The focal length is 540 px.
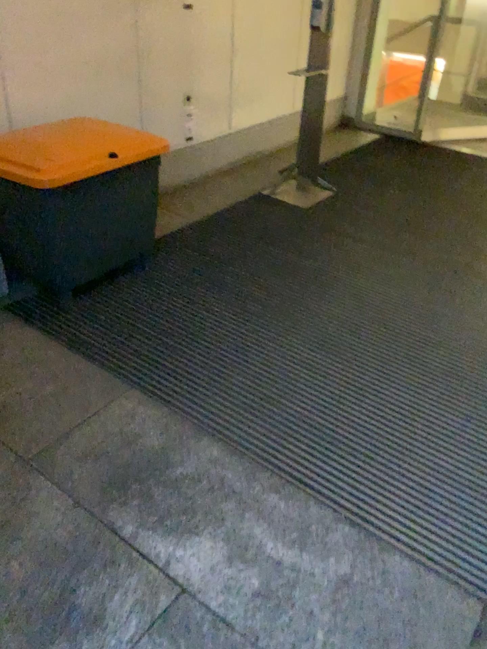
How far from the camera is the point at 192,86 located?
3674mm

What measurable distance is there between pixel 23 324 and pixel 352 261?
1.84m

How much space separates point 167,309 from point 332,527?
1371 millimetres

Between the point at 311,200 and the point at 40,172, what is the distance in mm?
2198

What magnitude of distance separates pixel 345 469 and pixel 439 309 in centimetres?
126

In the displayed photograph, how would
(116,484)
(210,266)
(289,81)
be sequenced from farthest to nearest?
(289,81), (210,266), (116,484)

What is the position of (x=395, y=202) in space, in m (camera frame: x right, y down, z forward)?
(1.14, -0.85, 4.00)

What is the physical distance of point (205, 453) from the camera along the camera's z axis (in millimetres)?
1879

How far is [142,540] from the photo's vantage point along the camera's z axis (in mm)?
1583

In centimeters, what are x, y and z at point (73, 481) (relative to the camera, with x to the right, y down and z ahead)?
(-55, 53, 175)

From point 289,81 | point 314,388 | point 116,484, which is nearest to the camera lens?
point 116,484

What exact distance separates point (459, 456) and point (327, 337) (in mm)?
810

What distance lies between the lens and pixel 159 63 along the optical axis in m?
3.37

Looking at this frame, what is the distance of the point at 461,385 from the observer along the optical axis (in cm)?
228

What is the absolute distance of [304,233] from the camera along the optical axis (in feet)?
11.4

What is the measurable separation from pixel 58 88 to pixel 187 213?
1.10 metres

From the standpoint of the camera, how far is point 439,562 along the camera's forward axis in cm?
158

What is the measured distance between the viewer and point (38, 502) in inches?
66.0

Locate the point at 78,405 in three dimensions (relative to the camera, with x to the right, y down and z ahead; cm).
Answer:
(-62, 34, 205)

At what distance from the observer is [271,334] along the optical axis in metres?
2.51

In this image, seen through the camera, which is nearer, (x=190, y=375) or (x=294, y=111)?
(x=190, y=375)

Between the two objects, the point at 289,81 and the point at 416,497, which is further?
the point at 289,81

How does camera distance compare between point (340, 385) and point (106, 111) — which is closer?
point (340, 385)
